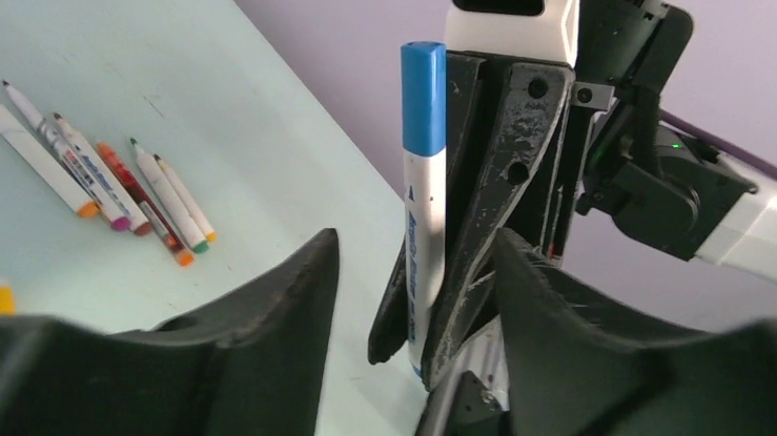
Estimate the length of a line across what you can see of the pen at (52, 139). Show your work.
Actual size ≈ 13.6 cm
Edge pixels: (6, 81), (126, 230)
Size in the image = √((126 − 6)² + (230 − 81)²) = 191 px
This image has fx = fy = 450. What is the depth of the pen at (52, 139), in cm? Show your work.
Distance from the camera = focal length × actual size ÷ size in the image = 450 × 13.6 ÷ 191 = 32.0 cm
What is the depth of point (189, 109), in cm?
44.1
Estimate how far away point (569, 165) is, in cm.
19.6
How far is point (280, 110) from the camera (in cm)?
55.4
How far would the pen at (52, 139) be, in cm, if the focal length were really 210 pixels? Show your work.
Distance from the camera = focal length × actual size ÷ size in the image = 210 × 13.6 ÷ 191 = 15.0 cm
